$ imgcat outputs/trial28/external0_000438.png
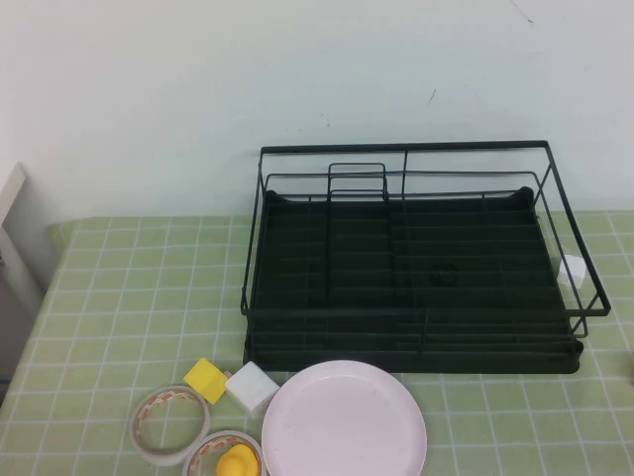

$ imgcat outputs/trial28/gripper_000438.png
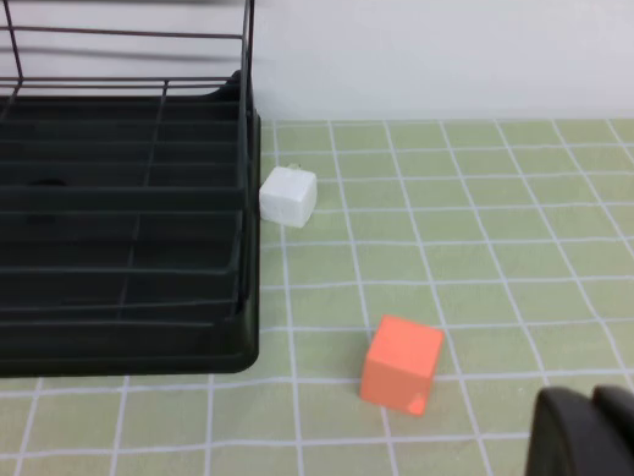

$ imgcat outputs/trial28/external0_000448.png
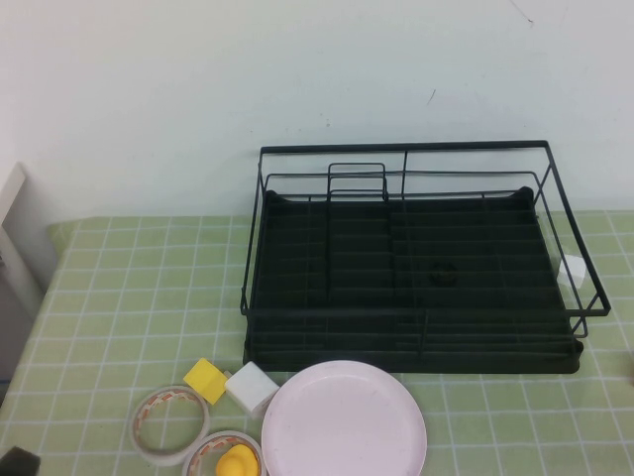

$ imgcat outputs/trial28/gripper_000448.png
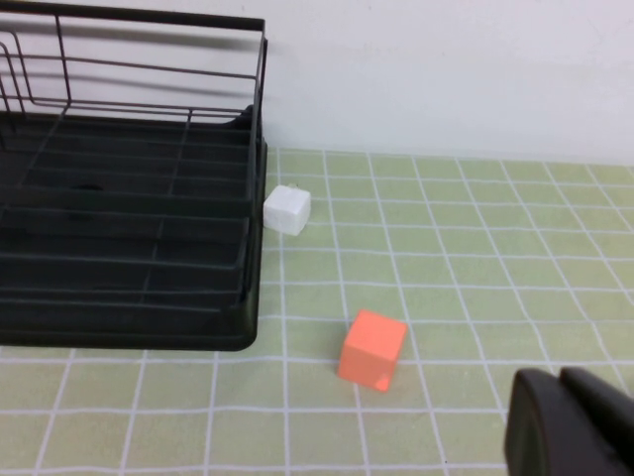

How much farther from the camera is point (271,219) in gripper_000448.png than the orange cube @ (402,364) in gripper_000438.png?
0.119 metres.

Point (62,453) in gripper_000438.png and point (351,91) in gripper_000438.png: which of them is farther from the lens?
Point (351,91) in gripper_000438.png.

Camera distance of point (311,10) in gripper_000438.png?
Roughly 0.613 metres.

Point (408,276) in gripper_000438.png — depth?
Roughly 0.479 metres.

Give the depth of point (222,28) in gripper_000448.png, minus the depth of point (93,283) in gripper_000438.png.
0.149 metres.

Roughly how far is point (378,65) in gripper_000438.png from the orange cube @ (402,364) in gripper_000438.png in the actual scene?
Roughly 0.337 metres.

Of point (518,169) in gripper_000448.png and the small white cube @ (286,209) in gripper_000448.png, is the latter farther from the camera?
No.

